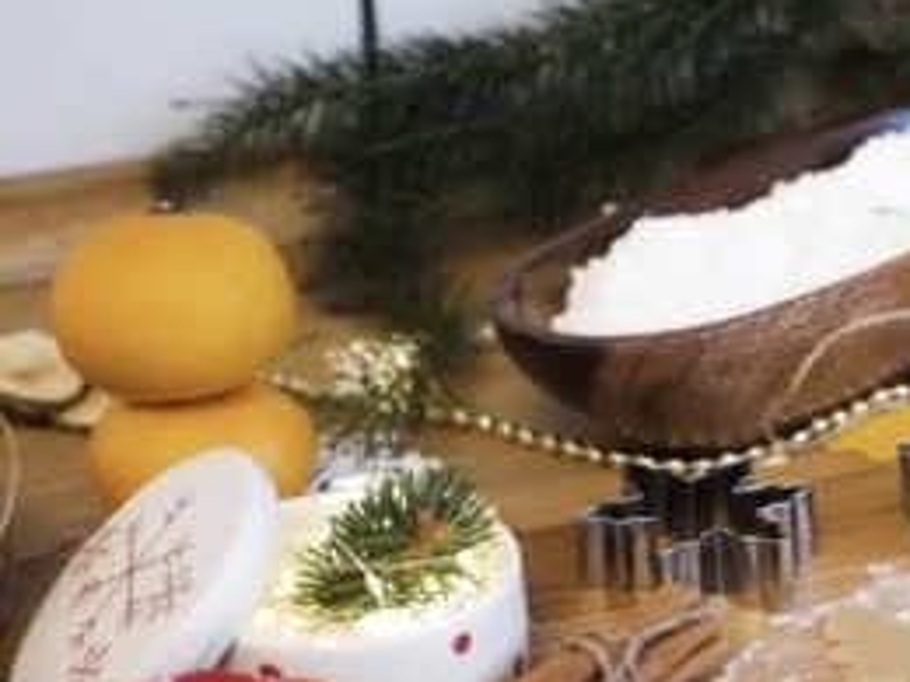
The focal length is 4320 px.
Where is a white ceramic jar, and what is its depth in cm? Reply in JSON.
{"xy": [393, 641], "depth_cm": 110.1}
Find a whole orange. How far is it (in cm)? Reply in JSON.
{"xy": [173, 306], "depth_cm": 116.8}
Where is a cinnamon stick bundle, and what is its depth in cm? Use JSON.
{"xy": [600, 676], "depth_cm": 112.7}
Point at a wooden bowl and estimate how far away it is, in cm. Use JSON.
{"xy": [782, 337], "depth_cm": 123.4}
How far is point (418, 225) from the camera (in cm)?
137.0
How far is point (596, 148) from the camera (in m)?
1.390
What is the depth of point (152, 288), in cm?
116.7
